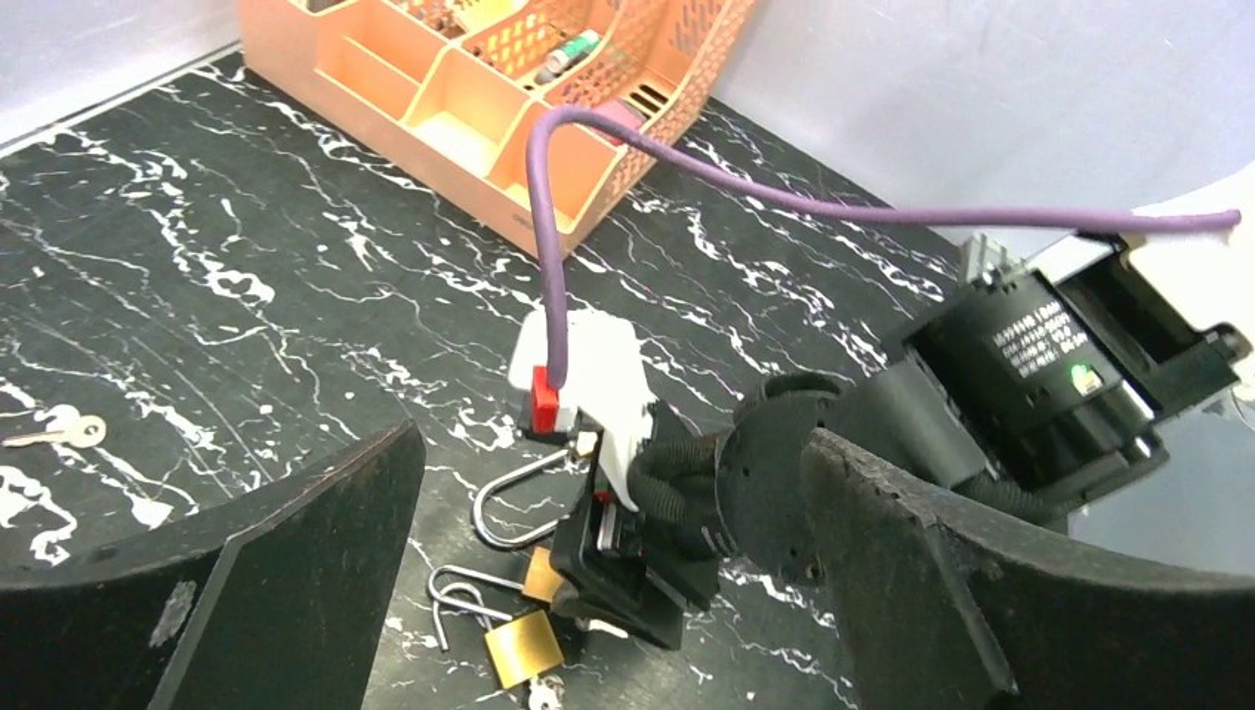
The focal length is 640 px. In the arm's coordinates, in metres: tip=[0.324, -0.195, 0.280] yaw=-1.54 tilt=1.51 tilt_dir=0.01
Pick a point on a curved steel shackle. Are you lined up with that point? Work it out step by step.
Curved steel shackle: at (503, 543)
Going straight down, the gripper lands at: (455, 657)
Offset right in the picture ~ 0.019 m
Offset up in the picture ~ 0.065 m
Picture right, in the arm's axes = (cos(yaw), sin(yaw)) = (cos(-1.54), sin(-1.54)) = (0.031, -1.000)
Picture up, in the arm's axes = (-sin(yaw), cos(yaw)) = (1.000, 0.031)
Move = offset right * picture right + offset up * picture up = 0.019 * (0.031, -1.000) + 0.065 * (1.000, 0.031) = (0.066, -0.017) m
New position = tip + move = (0.324, -0.195) + (0.066, -0.017) = (0.390, -0.212) m
Distance to move = sqrt(0.066**2 + (-0.017)**2) = 0.068 m
Lined up (within 0.02 m)? 0.068 >= 0.02, so no
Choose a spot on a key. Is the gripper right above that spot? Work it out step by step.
Key: at (80, 435)
Going straight down, the gripper lands at: (455, 657)
Offset right in the picture ~ -0.221 m
Offset up in the picture ~ 0.098 m
Picture right, in the arm's axes = (cos(yaw), sin(yaw)) = (cos(-1.54), sin(-1.54)) = (0.031, -1.000)
Picture up, in the arm's axes = (-sin(yaw), cos(yaw)) = (1.000, 0.031)
Move = offset right * picture right + offset up * picture up = -0.221 * (0.031, -1.000) + 0.098 * (1.000, 0.031) = (0.091, 0.224) m
New position = tip + move = (0.324, -0.195) + (0.091, 0.224) = (0.415, 0.029) m
Distance to move = sqrt(0.091**2 + 0.224**2) = 0.242 m
Lined up (within 0.02 m)? 0.242 >= 0.02, so no
